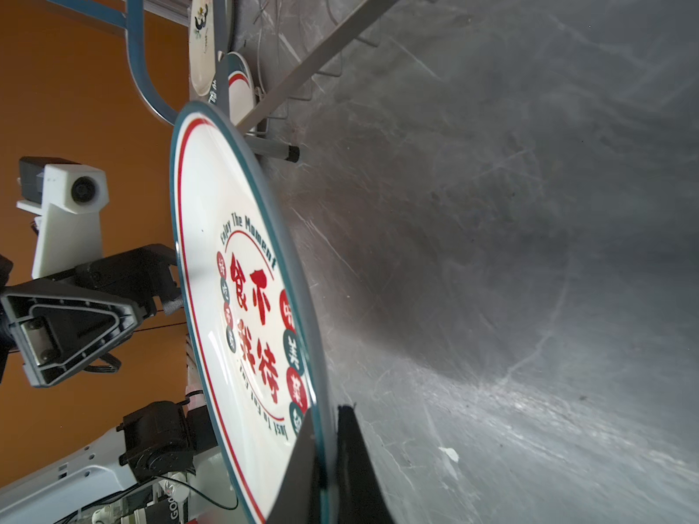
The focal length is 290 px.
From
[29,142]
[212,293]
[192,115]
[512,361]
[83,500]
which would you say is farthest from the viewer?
[29,142]

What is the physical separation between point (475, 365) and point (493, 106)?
0.463ft

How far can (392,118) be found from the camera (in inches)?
8.61

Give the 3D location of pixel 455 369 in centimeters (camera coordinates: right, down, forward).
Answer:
(6.6, 6.4, 19.4)

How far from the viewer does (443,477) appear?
0.204 m

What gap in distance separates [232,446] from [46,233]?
210 mm

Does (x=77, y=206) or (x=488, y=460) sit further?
(x=77, y=206)

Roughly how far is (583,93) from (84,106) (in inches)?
31.67

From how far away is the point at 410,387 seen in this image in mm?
221

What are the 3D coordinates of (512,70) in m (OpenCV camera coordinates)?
(0.086, -0.096, 0.160)

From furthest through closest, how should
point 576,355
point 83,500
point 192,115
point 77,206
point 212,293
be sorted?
point 83,500
point 77,206
point 212,293
point 576,355
point 192,115

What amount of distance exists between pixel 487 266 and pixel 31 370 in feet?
0.956

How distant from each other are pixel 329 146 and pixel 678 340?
0.248 meters

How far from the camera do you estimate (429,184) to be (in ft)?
0.656

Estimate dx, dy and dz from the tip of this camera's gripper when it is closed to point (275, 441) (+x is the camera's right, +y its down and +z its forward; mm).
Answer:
(-32, 41, 60)

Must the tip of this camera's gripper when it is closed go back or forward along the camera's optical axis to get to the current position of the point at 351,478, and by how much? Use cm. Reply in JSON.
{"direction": "back", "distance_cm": 2.9}

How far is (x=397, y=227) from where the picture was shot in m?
0.222

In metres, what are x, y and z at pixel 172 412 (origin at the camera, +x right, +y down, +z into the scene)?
(-0.271, 0.215, 0.437)

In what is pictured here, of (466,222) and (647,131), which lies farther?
(466,222)

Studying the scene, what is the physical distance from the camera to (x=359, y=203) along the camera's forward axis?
0.249 metres

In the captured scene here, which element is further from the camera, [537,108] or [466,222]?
[466,222]

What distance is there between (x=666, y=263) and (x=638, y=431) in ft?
0.220

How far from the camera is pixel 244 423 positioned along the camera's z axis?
187mm

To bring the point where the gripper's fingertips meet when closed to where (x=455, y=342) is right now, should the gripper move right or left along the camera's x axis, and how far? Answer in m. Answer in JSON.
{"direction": "right", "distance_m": 0.074}

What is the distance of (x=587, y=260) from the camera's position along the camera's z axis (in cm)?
14.3

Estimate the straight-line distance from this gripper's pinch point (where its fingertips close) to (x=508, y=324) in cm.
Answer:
12.1

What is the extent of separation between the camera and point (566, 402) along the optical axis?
15.2cm
